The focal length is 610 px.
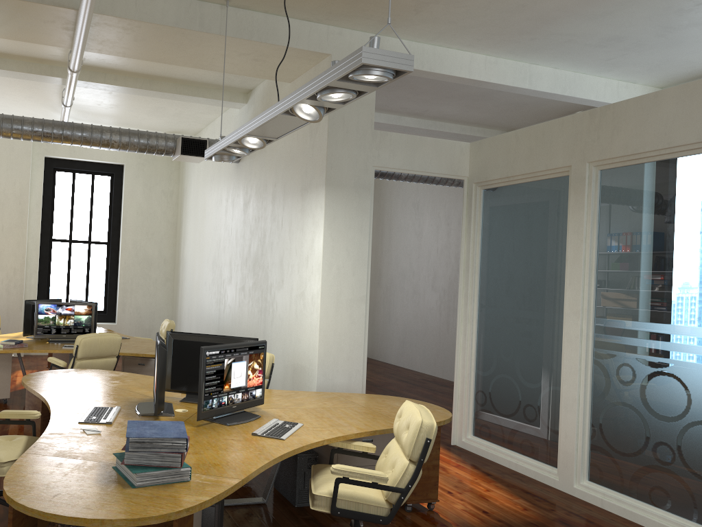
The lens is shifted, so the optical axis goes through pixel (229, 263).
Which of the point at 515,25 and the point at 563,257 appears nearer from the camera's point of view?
the point at 563,257

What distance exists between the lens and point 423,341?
12229 mm

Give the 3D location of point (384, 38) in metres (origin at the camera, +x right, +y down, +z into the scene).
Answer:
(1.66, -2.42, 6.54)

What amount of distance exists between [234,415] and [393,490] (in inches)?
51.5

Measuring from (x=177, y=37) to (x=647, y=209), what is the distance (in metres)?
4.46

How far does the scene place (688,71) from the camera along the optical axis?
715 centimetres

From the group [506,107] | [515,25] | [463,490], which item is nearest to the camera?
[463,490]

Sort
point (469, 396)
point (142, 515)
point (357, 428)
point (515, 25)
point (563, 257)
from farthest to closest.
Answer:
1. point (469, 396)
2. point (515, 25)
3. point (563, 257)
4. point (357, 428)
5. point (142, 515)

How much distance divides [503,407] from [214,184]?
229 inches

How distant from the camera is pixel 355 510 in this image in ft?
11.9

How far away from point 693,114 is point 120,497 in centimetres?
484

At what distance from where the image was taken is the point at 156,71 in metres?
8.07

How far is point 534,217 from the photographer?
6034 millimetres

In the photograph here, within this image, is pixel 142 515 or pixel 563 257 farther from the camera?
pixel 563 257

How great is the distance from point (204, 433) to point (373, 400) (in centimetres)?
200

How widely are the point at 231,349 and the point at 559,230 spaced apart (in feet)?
11.5

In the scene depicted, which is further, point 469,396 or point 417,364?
point 417,364

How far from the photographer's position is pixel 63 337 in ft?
27.5

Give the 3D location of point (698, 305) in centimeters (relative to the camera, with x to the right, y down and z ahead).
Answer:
(348, 31, 450)

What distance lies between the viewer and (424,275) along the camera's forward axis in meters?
12.3

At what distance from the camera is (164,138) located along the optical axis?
8656mm

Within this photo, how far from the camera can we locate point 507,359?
627 cm

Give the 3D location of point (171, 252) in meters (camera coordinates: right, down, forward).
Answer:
(-1.22, -0.23, 12.88)
